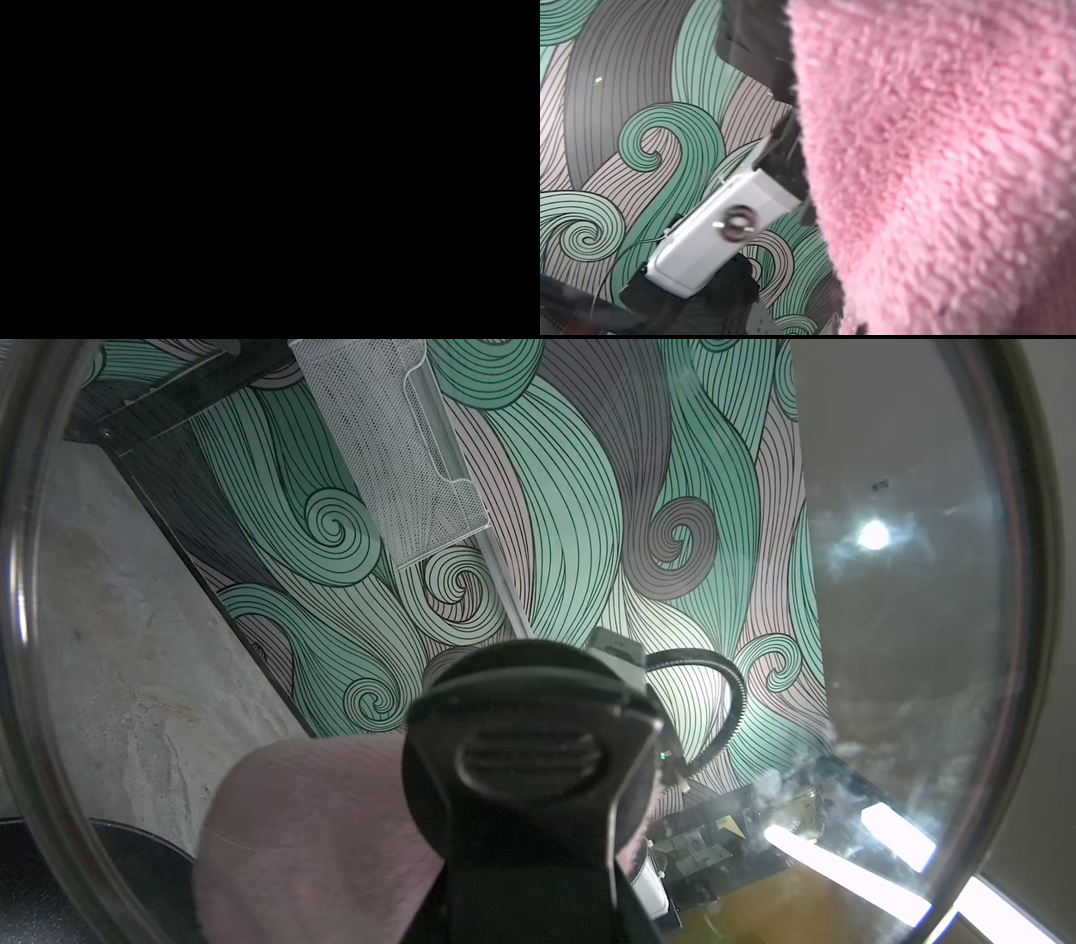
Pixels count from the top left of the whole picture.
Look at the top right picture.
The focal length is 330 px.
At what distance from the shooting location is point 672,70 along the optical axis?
2.337 ft

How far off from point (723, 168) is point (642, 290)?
41.6 cm

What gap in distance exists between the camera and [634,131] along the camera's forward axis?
743 mm

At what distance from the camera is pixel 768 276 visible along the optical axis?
889 mm

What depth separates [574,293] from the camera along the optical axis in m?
0.843

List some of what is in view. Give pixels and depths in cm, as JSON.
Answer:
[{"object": "pink cloth", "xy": [1023, 186], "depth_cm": 4.5}]

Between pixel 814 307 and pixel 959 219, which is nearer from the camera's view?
pixel 959 219

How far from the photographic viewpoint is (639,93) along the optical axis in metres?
0.721

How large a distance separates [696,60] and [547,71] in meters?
0.236

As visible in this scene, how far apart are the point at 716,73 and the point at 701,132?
119 millimetres

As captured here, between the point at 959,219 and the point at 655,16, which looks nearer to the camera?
the point at 959,219

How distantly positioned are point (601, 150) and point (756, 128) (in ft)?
0.916

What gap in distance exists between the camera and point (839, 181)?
60 mm

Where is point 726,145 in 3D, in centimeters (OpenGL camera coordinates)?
(-16.3, 5.0, -77.4)

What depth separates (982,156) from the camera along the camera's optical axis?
4.7 cm

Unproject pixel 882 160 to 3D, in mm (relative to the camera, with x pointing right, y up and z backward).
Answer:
(13, 1, -56)

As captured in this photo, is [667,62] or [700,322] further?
[667,62]

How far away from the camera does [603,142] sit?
74.5cm
